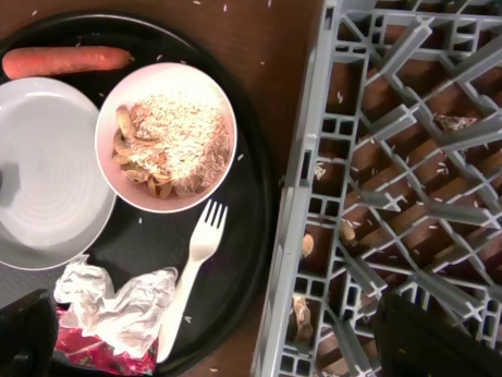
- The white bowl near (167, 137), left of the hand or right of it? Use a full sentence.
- With the gripper as reference, the white bowl near (167, 137) sits to the left.
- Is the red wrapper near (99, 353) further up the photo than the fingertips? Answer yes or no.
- No.
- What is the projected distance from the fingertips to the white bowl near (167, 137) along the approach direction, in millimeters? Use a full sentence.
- The axial distance from the jaws to the white bowl near (167, 137) is 222 millimeters.
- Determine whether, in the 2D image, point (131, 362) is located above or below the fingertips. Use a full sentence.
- Point (131, 362) appears below the fingertips in the 2D image.
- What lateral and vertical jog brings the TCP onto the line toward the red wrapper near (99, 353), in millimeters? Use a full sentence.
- You point straight at the red wrapper near (99, 353) after moving 105 millimeters left and 213 millimeters down.
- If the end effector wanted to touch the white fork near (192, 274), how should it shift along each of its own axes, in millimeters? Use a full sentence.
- Using the gripper's own axes, the move from the fingertips to the white fork near (192, 274) is 17 millimeters left, 134 millimeters down and 179 millimeters forward.
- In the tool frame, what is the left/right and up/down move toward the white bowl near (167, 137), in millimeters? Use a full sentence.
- In the gripper frame, pointing the fingers straight at the white bowl near (167, 137) calls for a shift of 39 millimeters left and 22 millimeters down.
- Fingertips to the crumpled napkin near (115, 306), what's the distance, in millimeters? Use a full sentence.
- From the fingertips, the distance to the crumpled napkin near (115, 306) comes to 262 millimeters.
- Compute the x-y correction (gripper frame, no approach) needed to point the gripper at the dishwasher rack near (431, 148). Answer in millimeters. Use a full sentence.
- The alignment correction needed for the dishwasher rack near (431, 148) in the end effector's frame is 177 millimeters right and 23 millimeters down.
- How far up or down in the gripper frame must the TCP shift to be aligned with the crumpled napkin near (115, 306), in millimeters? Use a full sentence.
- For the arm to point straight at the crumpled napkin near (115, 306), its up/down shift in the gripper frame is 171 millimeters down.
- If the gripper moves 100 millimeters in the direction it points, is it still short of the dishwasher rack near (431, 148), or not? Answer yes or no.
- Yes
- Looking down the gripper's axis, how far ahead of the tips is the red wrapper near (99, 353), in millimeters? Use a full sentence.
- Looking down the gripper's axis, the fingertips are behind the red wrapper near (99, 353) by 160 millimeters.
